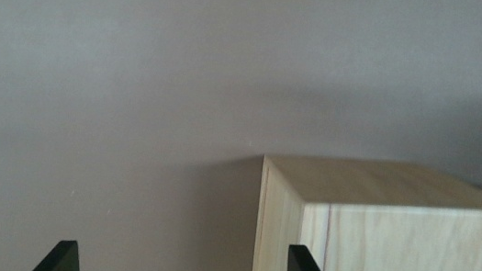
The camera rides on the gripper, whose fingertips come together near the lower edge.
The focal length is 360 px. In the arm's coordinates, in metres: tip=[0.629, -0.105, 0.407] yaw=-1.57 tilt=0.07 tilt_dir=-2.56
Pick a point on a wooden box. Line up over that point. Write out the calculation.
Wooden box: pixel (399, 232)
Where the gripper would land: (190, 133)
Error right in the image ~ 0.229 m
Error up in the image ~ -0.083 m
Image right, in the arm's axes = (cos(yaw), sin(yaw)) = (cos(-1.57), sin(-1.57)) = (0.001, -1.000)
Image up, in the arm's axes = (-sin(yaw), cos(yaw)) = (1.000, 0.001)
Move = error right * image right + error up * image up = 0.229 * (0.001, -1.000) + (-0.083) * (1.000, 0.001) = (-0.083, -0.229) m
Target = tip + move = (0.629, -0.105) + (-0.083, -0.229) = (0.546, -0.334) m
Distance to move = sqrt((-0.083)**2 + (-0.229)**2) = 0.244 m
Lined up already (within 0.02 m)? 0.244 >= 0.02, so no
